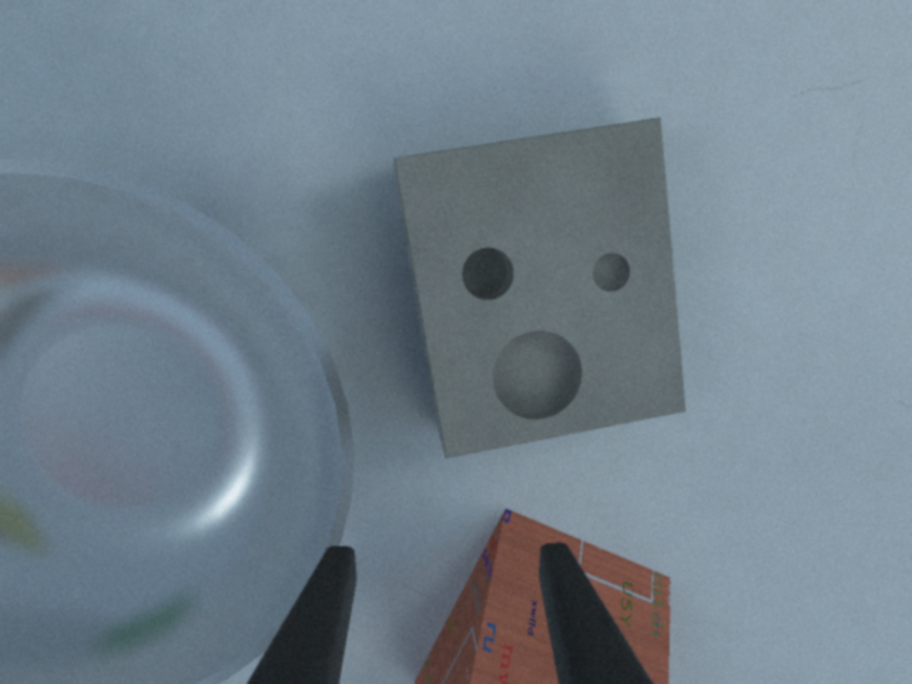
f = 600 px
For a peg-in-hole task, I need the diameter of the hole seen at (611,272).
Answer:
1 cm
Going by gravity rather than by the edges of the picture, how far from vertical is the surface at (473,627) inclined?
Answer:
1°
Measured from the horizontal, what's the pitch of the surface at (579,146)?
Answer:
0°
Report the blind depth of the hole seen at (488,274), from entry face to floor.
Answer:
1 cm
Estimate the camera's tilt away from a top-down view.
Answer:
12°
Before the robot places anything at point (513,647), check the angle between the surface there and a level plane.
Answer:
44°
